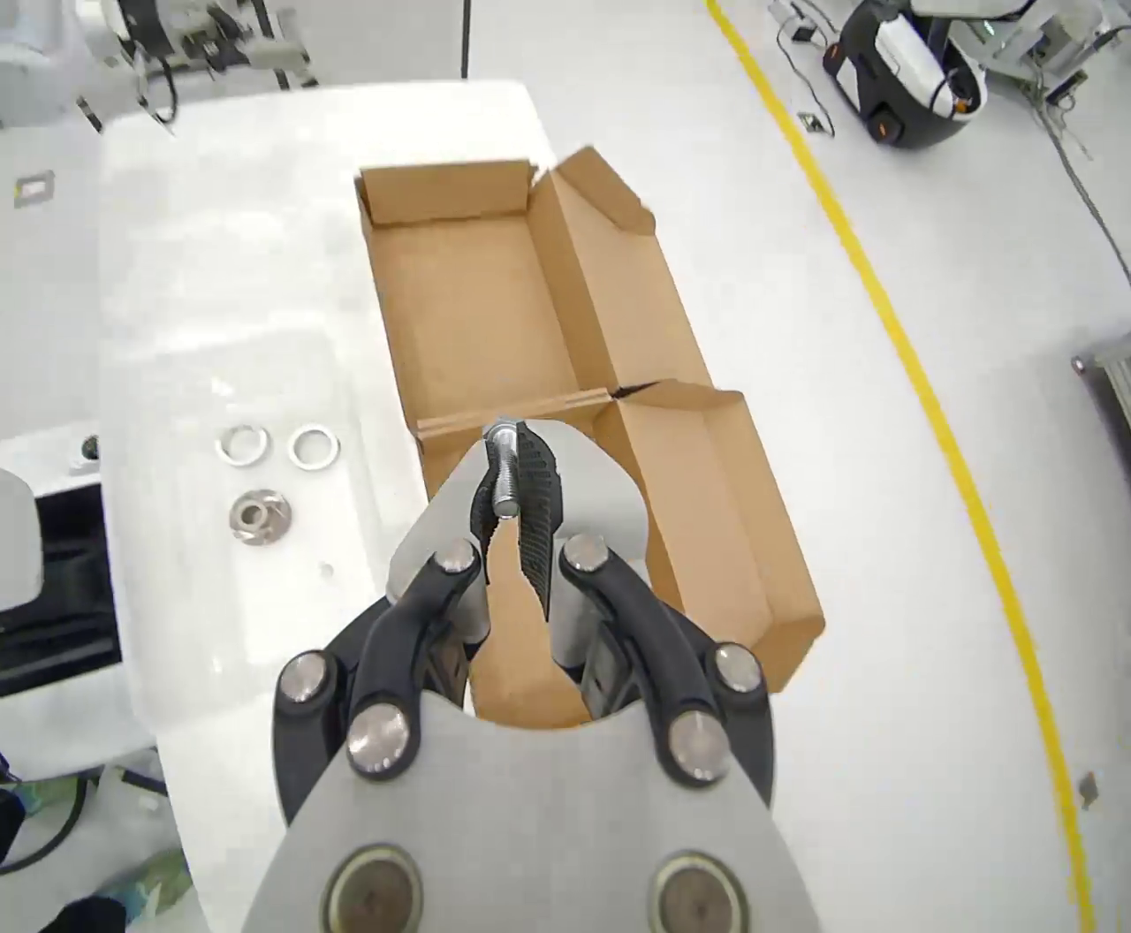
Which one is less deep in the scene, the nut at (257, 516) or the brown cardboard box?
[A] the nut [B] the brown cardboard box
A

To pick up the nut at (257, 516), how wide is it across (inches)? A rough figure will do.
2 inches

dist the brown cardboard box at (524, 299) to the nut at (257, 516)?
[A] 15 inches [B] 9 inches
A

